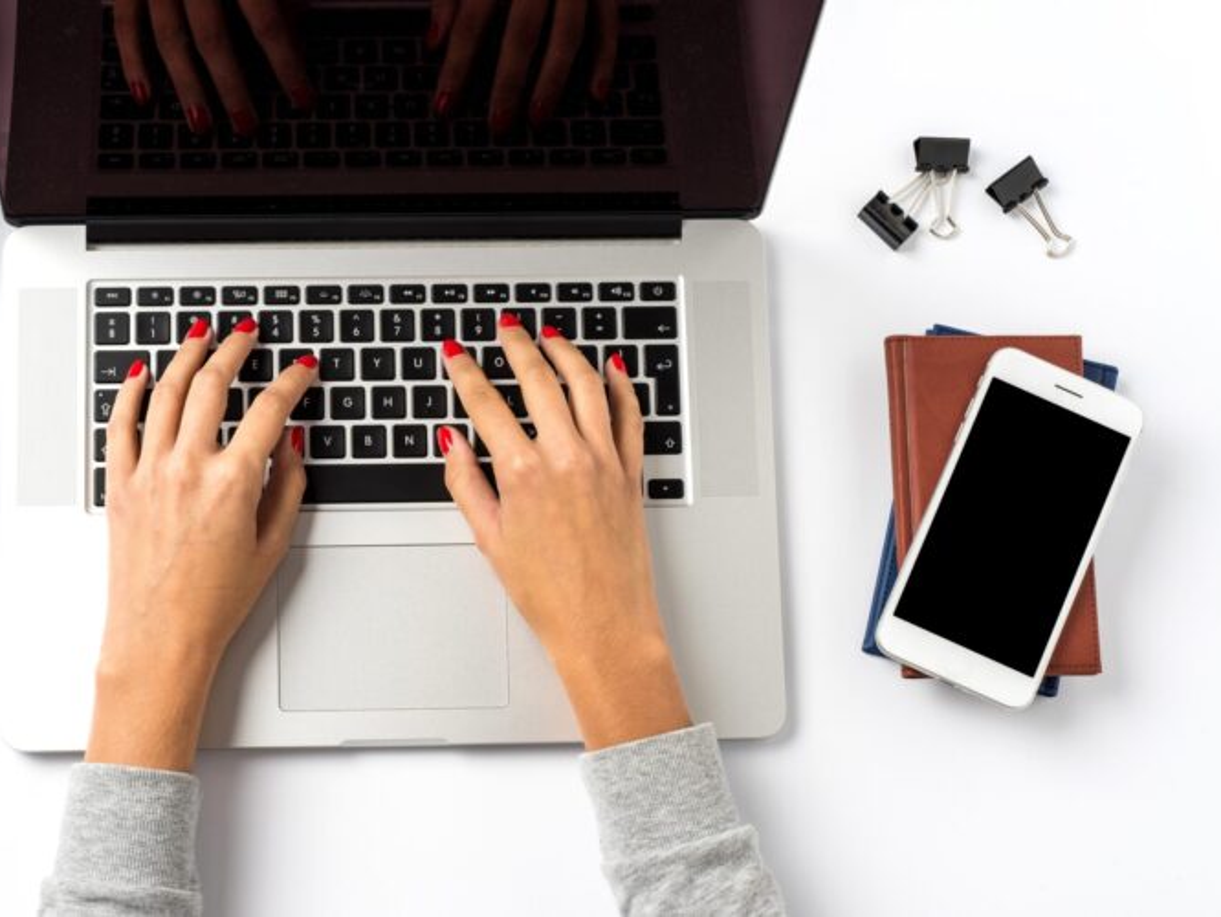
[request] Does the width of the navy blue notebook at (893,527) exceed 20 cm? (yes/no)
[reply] No
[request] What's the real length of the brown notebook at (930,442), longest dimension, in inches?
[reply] 6.6 in
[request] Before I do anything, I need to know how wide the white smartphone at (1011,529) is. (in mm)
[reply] 75 mm
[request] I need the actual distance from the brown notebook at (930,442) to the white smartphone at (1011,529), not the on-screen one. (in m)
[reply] 0.052 m
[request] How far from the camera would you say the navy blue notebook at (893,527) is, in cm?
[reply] 72.9 cm
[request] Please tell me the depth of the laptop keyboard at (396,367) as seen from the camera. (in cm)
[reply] 72.1 cm
